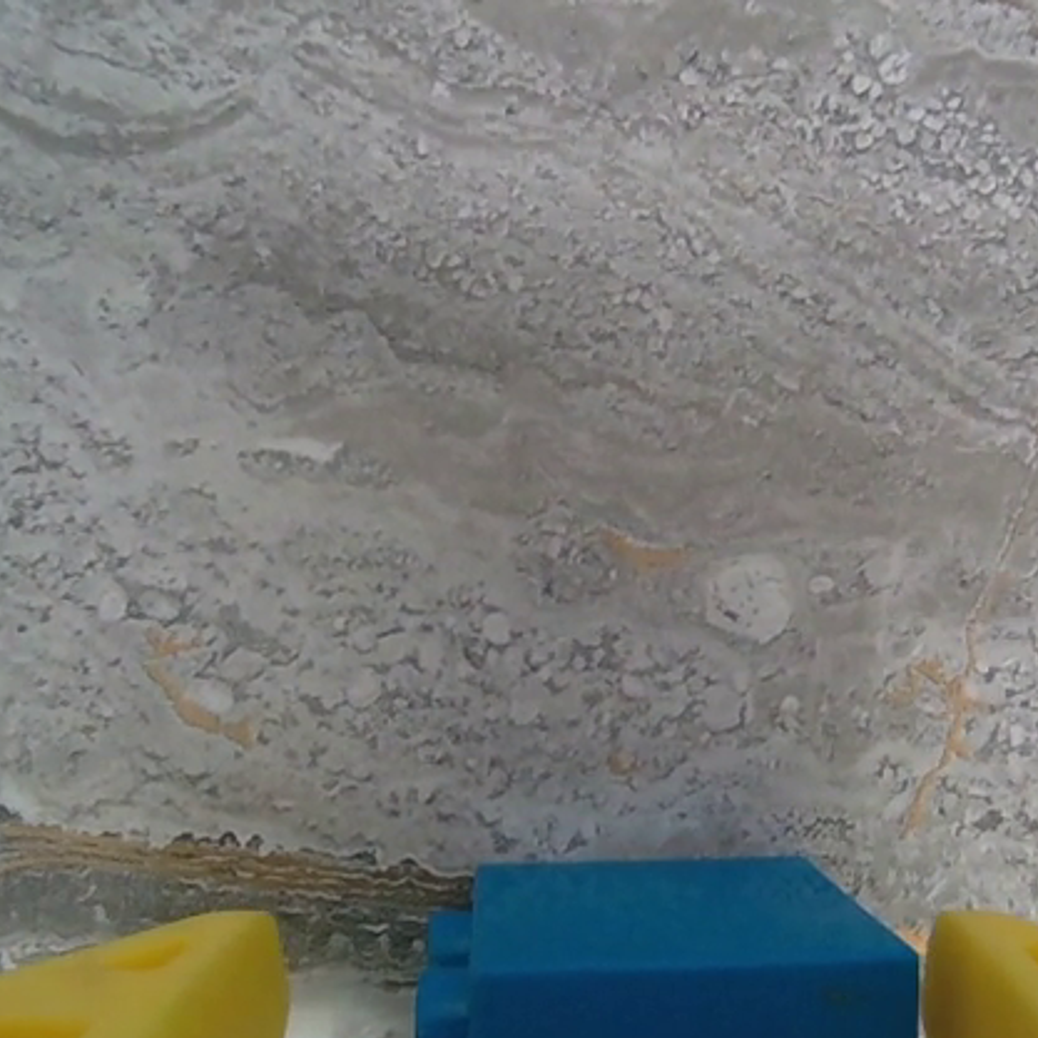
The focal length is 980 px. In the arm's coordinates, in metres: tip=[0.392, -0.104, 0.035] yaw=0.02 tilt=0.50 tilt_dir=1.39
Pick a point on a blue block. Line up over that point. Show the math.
Blue block: at (640, 1026)
Going straight down, the gripper lands at: (603, 966)
Offset right in the picture ~ 0.001 m
Offset up in the picture ~ -0.001 m
Picture right, in the arm's axes = (cos(yaw), sin(yaw)) = (cos(0.02), sin(0.02)) = (1.000, 0.020)
Picture up, in the arm's axes = (-sin(yaw), cos(yaw)) = (-0.020, 1.000)
Move = offset right * picture right + offset up * picture up = 0.001 * (1.000, 0.020) + (-0.001) * (-0.020, 1.000) = (0.001, -0.001) m
New position = tip + move = (0.392, -0.104) + (0.001, -0.001) = (0.393, -0.105) m
Distance to move = sqrt(0.001**2 + (-0.001)**2) = 0.001 m
Lined up before moving (within 0.02 m)? 0.001 < 0.02, so yes
